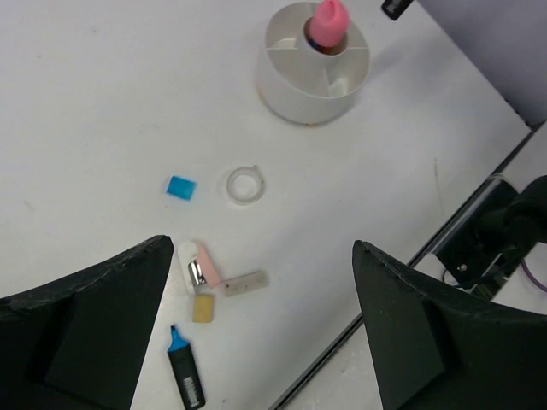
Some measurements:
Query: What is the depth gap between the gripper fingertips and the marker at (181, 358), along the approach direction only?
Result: ~2.9 centimeters
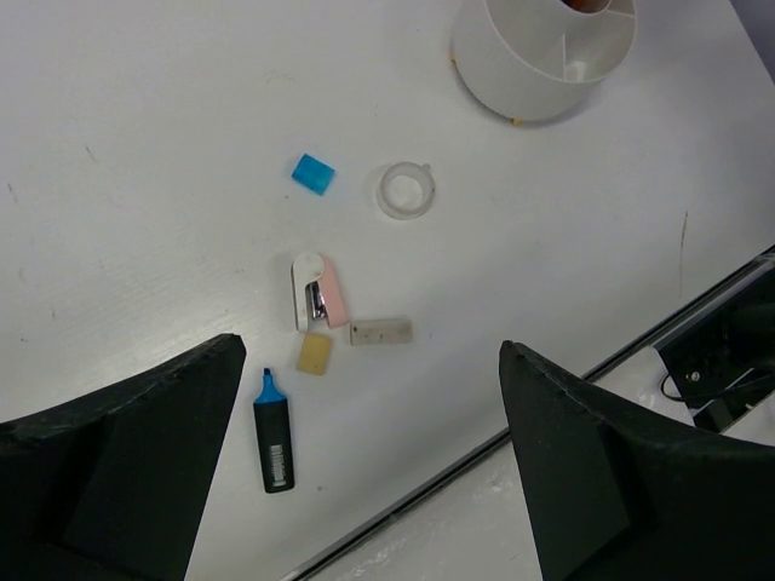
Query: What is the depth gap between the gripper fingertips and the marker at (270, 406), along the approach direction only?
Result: ~9.1 centimeters
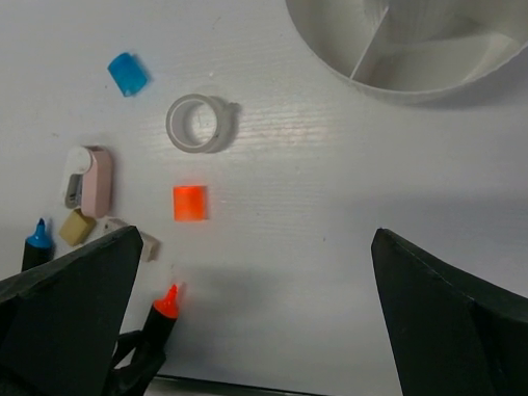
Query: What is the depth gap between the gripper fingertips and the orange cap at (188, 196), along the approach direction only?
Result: ~14.3 centimeters
